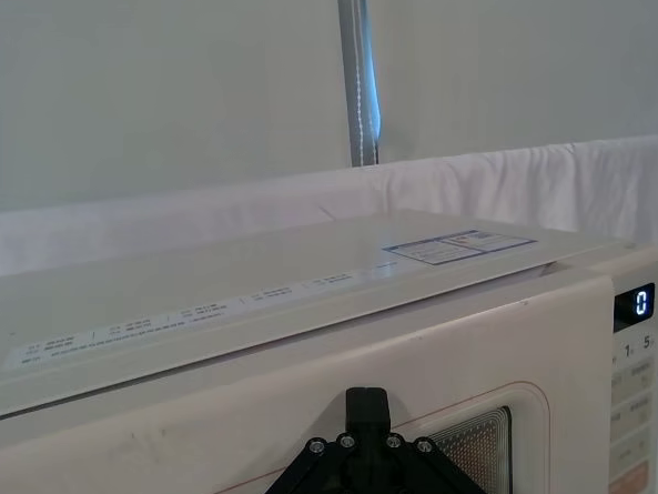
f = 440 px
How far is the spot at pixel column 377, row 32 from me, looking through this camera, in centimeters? 81.3
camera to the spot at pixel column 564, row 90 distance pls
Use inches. 39.2
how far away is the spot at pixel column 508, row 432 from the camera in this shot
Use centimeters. 21.7
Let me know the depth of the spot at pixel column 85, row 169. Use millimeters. 674
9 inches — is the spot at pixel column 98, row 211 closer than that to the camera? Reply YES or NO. NO
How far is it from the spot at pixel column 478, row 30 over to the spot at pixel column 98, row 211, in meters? 0.804
